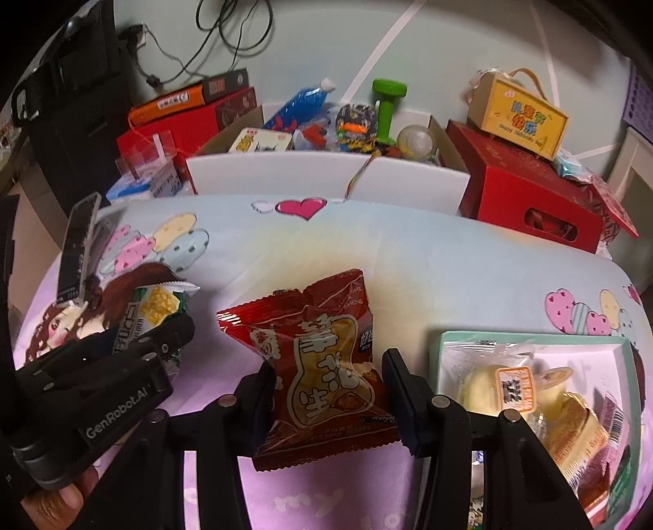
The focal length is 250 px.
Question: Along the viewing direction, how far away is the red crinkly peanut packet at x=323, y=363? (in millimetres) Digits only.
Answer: 89

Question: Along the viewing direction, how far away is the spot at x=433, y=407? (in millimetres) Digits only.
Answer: 72

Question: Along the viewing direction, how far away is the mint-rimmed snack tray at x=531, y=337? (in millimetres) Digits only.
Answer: 152

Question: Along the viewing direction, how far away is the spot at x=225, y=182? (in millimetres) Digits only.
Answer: 323

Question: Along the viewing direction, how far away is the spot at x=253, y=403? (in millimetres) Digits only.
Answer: 77

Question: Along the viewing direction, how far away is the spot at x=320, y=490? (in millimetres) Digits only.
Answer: 121

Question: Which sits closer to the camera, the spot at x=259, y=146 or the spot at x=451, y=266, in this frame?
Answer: spot at x=451, y=266

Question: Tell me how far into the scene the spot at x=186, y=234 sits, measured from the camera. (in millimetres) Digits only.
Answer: 250

